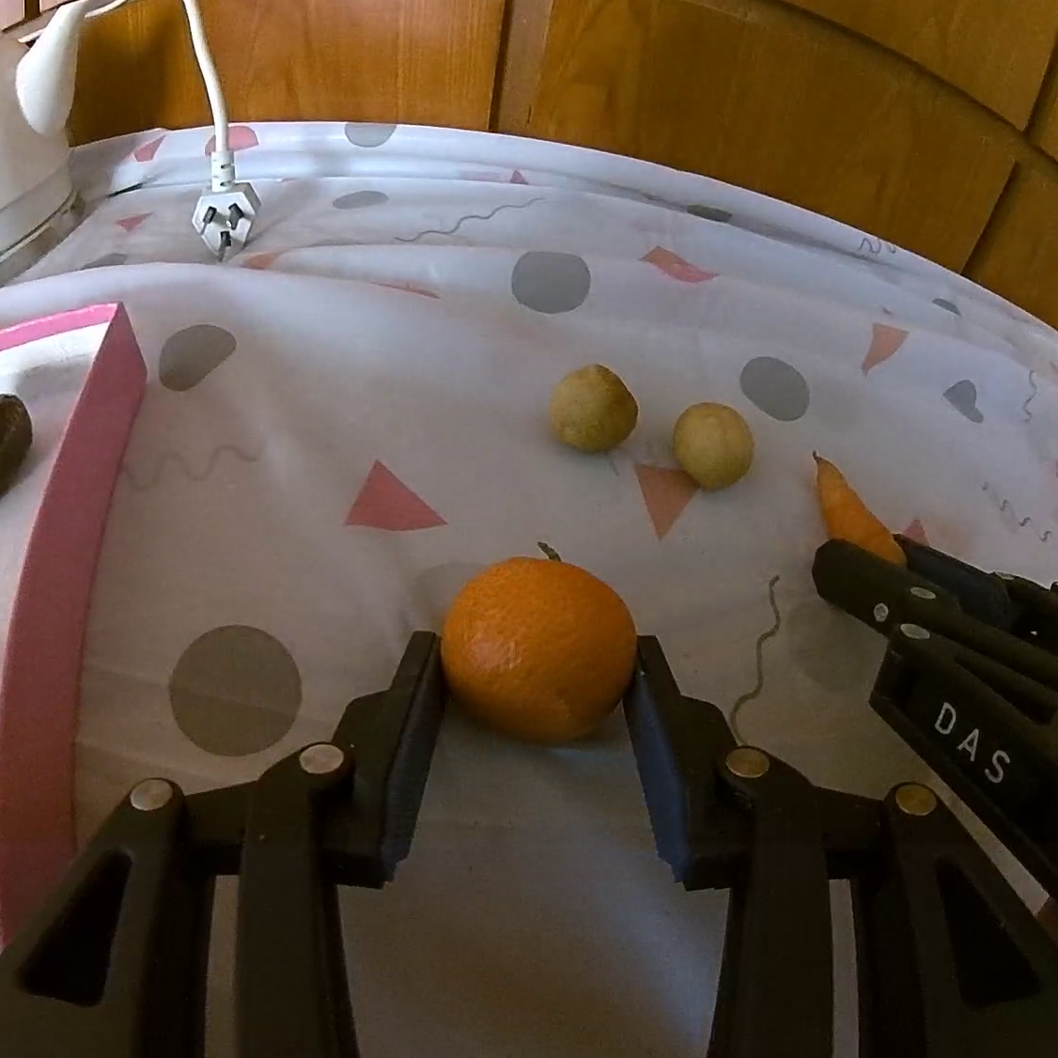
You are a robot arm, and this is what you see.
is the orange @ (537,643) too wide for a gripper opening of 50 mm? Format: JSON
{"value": false}
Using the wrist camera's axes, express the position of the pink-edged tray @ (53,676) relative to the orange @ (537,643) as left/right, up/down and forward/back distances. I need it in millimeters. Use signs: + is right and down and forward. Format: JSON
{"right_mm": -99, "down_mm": 10, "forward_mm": -19}
